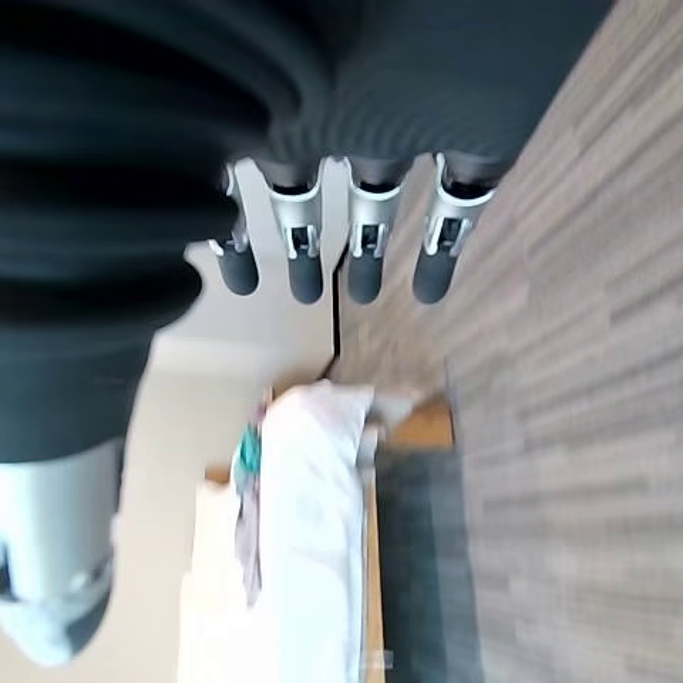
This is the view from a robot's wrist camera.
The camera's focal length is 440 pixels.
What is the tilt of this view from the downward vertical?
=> ~72°
